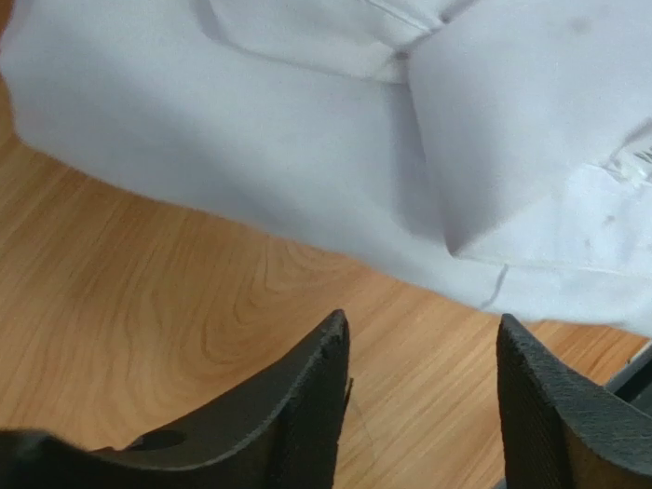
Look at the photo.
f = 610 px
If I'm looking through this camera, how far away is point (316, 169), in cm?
About 14.6 cm.
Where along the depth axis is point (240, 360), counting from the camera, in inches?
About 8.1 in.
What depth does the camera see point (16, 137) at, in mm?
About 156 mm.
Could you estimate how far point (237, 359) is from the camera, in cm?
About 20.5 cm.
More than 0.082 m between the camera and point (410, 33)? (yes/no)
Yes.
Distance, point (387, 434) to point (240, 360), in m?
About 0.076 m.
